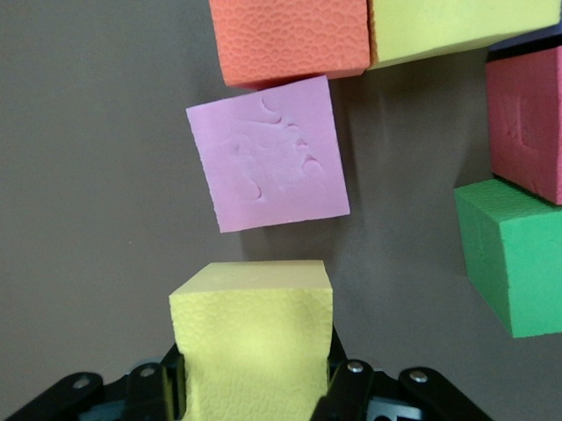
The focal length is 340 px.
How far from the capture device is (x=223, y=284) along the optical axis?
12.9 centimetres

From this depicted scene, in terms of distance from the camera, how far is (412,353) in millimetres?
244

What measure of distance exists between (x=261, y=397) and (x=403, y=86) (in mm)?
169

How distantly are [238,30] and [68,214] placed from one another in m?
0.194

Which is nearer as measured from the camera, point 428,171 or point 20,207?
point 428,171

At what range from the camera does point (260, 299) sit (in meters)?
0.120

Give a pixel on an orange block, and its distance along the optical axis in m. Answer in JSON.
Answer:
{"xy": [294, 39], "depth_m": 0.132}

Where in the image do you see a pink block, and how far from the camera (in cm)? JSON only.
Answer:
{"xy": [268, 165], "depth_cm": 15.2}

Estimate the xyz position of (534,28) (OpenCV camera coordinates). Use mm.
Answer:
(90, -66, 121)

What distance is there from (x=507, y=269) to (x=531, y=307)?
0.023 metres

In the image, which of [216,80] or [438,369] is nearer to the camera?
[216,80]

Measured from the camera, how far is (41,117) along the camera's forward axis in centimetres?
22.4

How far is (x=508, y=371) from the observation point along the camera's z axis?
0.780ft

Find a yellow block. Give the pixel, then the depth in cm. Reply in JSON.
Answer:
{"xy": [252, 329], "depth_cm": 12.2}

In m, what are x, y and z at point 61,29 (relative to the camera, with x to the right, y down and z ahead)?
(-0.133, -0.110, 0.202)

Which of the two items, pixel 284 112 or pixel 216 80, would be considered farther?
pixel 216 80

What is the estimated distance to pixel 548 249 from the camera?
144 mm

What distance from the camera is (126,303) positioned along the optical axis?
0.872 ft

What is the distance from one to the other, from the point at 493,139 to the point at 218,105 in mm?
149

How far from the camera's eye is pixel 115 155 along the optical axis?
225mm
